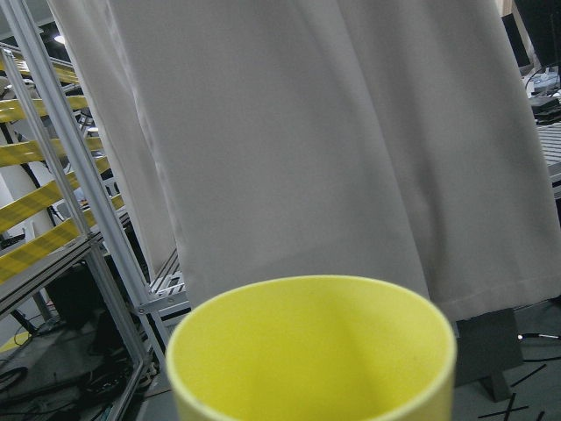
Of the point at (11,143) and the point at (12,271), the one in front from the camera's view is the point at (12,271).
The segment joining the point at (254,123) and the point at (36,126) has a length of 149.4 cm.
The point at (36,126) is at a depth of 179.4 cm.
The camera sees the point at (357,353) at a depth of 14.6 cm.
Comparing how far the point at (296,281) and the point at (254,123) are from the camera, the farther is the point at (254,123).
